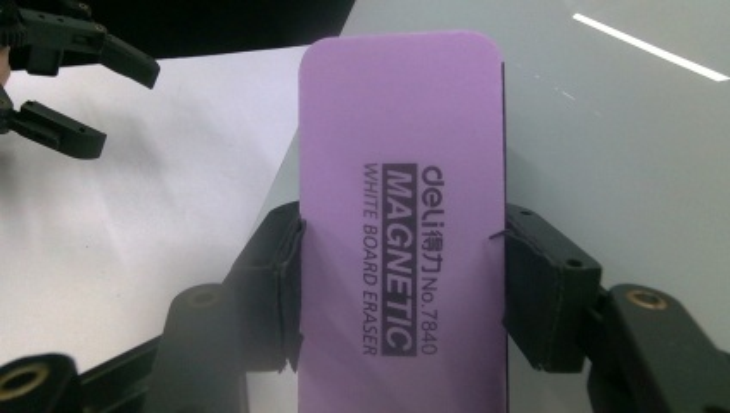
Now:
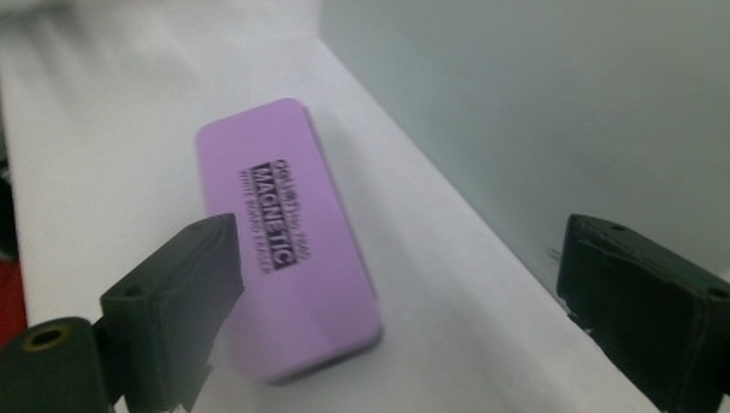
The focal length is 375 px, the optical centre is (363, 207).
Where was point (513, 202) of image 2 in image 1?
out of view
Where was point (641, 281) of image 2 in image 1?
on the gripper
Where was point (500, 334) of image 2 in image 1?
out of view
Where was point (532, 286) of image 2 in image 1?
out of view
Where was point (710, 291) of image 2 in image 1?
on the gripper
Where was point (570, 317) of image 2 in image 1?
out of view
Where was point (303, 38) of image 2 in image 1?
[229, 249]
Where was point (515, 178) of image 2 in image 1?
out of view
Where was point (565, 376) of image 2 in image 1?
out of view
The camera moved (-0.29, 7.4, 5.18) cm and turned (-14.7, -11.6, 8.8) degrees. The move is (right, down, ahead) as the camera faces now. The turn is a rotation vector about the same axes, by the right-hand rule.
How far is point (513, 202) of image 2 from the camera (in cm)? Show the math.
Match in image 1: out of view, so can't triangulate
Depth ~ 14.4 cm
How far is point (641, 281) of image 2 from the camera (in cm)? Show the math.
Match in image 1: it moves with the camera, so can't triangulate
Depth ~ 7.0 cm
